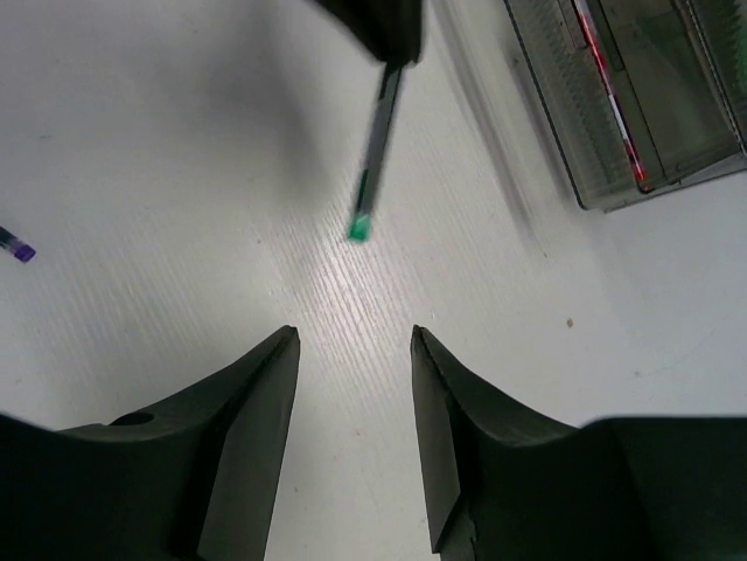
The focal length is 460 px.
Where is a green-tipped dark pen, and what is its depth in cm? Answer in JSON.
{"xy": [392, 73], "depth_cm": 20.1}
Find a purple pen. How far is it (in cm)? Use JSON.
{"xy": [19, 248], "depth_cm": 26.1}
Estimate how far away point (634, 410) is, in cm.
36.0
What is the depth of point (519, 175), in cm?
34.9
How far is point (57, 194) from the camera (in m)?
0.272
